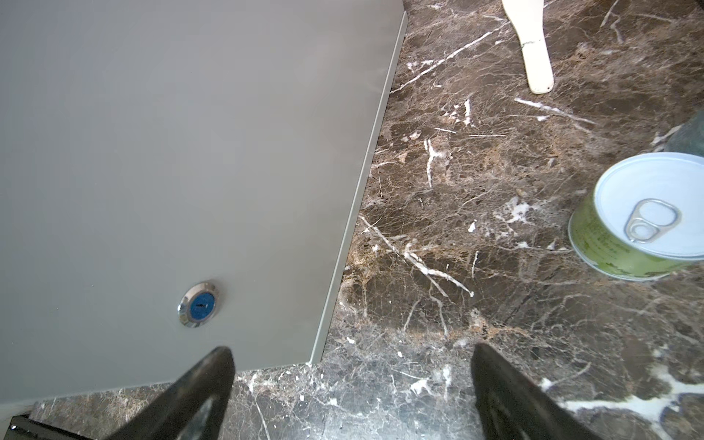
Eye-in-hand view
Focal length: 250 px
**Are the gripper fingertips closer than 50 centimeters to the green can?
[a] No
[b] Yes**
[b]

